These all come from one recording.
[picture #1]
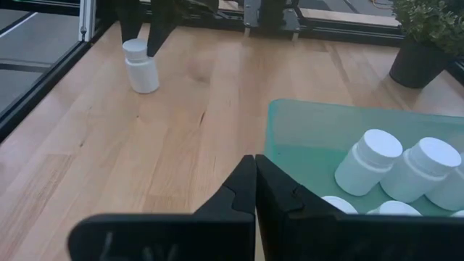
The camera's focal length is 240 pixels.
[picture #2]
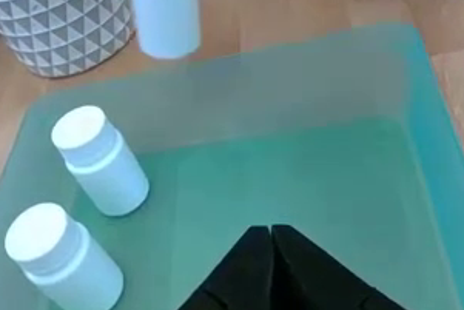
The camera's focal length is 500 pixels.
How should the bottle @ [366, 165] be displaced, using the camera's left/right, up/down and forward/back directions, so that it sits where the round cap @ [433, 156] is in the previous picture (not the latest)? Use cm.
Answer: Right 5.7 centimeters, up 1.0 centimeters, back 1.2 centimeters.
